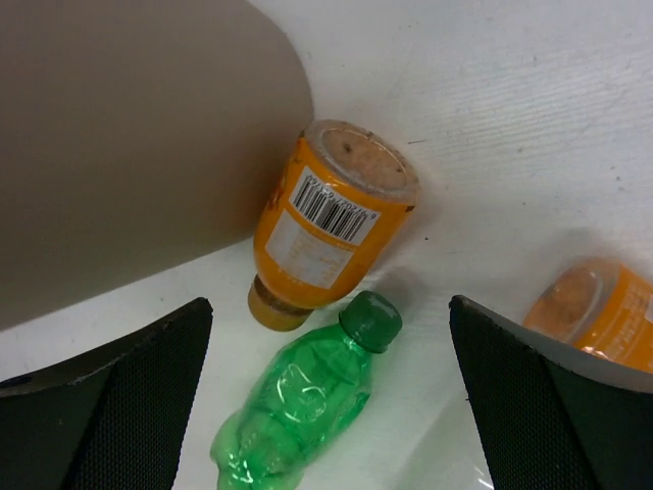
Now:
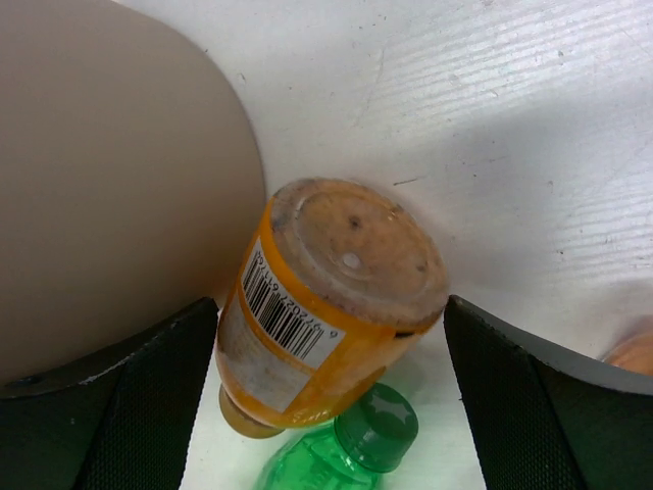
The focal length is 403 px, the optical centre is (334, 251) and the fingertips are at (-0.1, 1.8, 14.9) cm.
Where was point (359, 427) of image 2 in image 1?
[360, 316]
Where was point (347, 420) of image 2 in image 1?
[350, 312]
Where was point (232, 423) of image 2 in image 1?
[262, 319]
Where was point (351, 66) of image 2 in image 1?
[389, 54]
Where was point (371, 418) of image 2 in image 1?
[370, 308]
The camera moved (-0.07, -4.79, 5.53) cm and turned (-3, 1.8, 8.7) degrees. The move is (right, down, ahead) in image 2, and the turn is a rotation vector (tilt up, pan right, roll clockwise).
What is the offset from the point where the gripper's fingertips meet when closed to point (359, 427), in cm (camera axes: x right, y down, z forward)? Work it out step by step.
Match in image 1: (360, 316)
Lens distortion: small
Corrected for the turn = (360, 316) rotated by (3, -1.8, -8.7) degrees = (355, 291)
Parallax in y = 291 - 427 = -136 px
Pixels from centre = 291 - 251 = 40 px
Depth = (focal length × move down - pixels from centre × move ahead) / parallax = (403 × (-4.79) - 40 × 5.53) / (-136) = (-1930.37 - 221.2) / (-136) = -2151.57 / (-136) = 15.8 cm
Right of the camera = (x - centre x) × depth / focal length = (359 - 334) × 15.8 / 403 = 1.0 cm
Down from the camera = (y - centre y) × depth / focal length = (427 - 251) × 15.8 / 403 = 6.9 cm
From the fingertips = (right, down, depth) - fingertips = (1.0, 6.9, 15.8) - (-0.1, 1.8, 14.9) = (1.1, 5.1, 0.9) cm
Is that point where the fingertips would close? no
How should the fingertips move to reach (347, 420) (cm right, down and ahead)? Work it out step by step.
Match in image 1: (350, 312)
Lens distortion: small
Corrected for the turn = (350, 312) rotated by (3, -1.8, -8.7) degrees = (345, 288)
Parallax in y = 288 - 420 = -132 px
Pixels from centre = 288 - 251 = 37 px
Depth = (focal length × move down - pixels from centre × move ahead) / parallax = (403 × (-4.79) - 37 × 5.53) / (-132) = (-1930.37 - 204.61) / (-132) = -2134.98 / (-132) = 16.2 cm
Right of the camera = (x - centre x) × depth / focal length = (347 - 334) × 16.2 / 403 = 0.5 cm
Down from the camera = (y - centre y) × depth / focal length = (420 - 251) × 16.2 / 403 = 6.8 cm
From the fingertips = (right, down, depth) - fingertips = (0.5, 6.8, 16.2) - (-0.1, 1.8, 14.9) = (0.6, 5.0, 1.3) cm
Is that point where the fingertips would close? no
